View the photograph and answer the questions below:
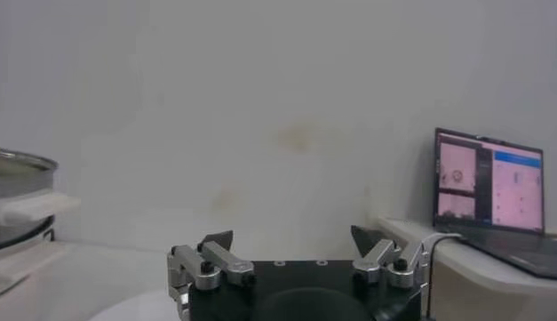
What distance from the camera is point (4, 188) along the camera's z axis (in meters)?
0.295

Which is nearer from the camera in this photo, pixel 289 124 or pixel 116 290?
pixel 116 290

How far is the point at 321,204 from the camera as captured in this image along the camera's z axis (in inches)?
28.43

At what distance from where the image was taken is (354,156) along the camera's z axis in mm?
726

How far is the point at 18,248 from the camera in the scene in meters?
0.305

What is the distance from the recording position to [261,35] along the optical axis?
2.224ft

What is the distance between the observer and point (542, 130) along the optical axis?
794mm

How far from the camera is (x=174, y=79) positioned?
663 millimetres

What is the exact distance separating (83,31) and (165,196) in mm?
404

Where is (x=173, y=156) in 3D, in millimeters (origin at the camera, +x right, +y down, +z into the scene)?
(-240, -10, 672)

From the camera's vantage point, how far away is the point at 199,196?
0.684m

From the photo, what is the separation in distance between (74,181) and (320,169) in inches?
22.13

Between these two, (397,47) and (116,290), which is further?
(397,47)

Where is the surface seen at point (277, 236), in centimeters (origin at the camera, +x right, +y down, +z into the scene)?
(-0.2, 18.5, 71.3)

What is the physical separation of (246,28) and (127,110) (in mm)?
329

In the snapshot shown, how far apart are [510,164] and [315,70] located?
561 millimetres

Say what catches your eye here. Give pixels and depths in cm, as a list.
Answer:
- laptop (487,189): 71.7 cm

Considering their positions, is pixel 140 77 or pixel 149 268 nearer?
pixel 149 268
